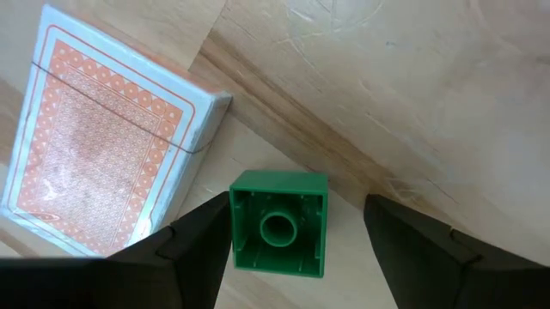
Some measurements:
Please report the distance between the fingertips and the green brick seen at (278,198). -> Close to 1.3 cm.
